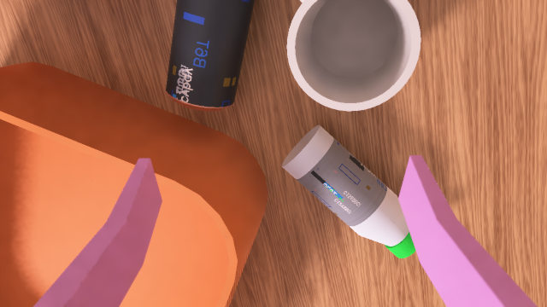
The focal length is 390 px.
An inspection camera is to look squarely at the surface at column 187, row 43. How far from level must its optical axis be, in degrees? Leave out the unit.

76

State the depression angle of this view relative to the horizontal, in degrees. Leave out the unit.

65

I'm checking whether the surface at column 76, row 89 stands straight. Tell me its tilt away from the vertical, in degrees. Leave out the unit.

0

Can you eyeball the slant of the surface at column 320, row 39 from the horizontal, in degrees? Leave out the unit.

0

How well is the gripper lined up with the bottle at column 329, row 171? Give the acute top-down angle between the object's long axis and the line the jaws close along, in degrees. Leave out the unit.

42

